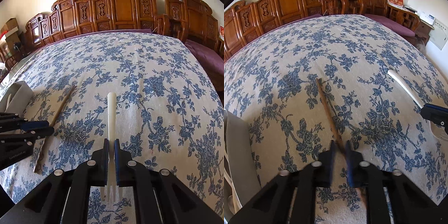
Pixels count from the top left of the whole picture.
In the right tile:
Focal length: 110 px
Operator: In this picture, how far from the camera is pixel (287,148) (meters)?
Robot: about 0.127 meters
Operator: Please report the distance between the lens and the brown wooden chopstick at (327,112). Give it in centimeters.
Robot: about 14.8 centimeters
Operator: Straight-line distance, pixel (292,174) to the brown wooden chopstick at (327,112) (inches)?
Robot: about 3.8 inches
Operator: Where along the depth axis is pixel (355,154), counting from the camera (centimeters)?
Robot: about 9.1 centimeters
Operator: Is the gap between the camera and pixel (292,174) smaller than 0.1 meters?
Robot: yep
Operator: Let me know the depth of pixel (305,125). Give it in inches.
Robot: about 5.6 inches
